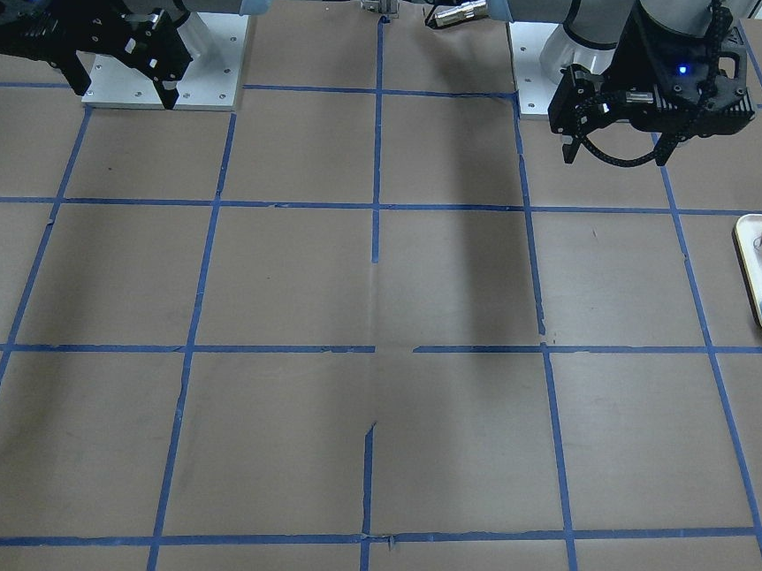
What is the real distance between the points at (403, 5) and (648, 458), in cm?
90.0
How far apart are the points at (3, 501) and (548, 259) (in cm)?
77.8
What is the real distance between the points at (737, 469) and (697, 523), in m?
0.095
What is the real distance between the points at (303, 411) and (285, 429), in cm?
3.1
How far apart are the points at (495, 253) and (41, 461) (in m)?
0.659
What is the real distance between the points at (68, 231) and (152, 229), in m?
0.123
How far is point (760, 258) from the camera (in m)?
0.950
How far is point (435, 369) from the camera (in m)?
0.839
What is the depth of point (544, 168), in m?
1.030
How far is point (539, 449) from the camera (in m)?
0.795
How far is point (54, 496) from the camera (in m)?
0.741
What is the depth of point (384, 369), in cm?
83.8
